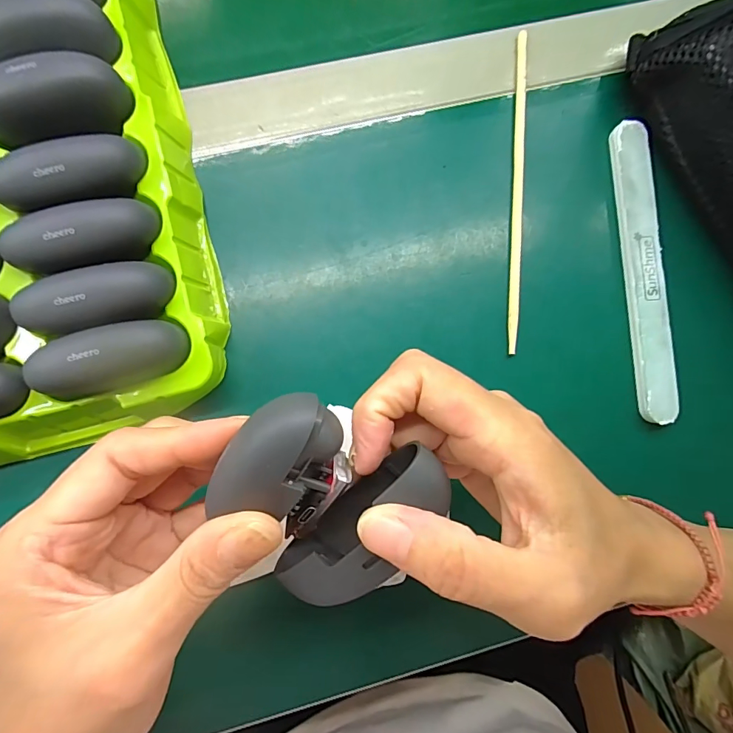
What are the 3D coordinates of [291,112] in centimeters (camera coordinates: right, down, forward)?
(-4.2, -14.3, 23.5)

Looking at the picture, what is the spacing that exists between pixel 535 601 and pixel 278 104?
0.859 feet

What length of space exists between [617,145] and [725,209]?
6.8 centimetres

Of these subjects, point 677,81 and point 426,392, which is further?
point 677,81

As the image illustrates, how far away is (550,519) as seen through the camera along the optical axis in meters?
0.130

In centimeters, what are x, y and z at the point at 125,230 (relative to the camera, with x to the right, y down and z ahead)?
(-10.9, -6.2, 18.9)

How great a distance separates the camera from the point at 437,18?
249 mm

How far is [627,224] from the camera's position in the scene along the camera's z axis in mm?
241

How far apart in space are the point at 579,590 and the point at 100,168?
0.812 feet

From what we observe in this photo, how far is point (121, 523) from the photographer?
0.151 m

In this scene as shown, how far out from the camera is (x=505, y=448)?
0.426 feet

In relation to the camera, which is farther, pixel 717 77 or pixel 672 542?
pixel 717 77

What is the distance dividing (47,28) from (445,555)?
0.917ft

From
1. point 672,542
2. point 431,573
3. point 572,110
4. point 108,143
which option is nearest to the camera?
point 431,573

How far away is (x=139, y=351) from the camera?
182 millimetres

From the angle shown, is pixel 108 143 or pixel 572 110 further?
pixel 572 110

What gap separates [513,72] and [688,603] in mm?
282

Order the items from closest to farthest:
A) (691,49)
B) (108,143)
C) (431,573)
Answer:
(431,573), (108,143), (691,49)

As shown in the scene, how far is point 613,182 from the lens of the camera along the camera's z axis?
0.249m

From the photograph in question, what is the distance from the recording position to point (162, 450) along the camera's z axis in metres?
0.136

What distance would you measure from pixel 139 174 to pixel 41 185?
0.040m

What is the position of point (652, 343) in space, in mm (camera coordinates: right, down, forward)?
(161, -13, 234)

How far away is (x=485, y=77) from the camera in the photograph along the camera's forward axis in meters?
0.248
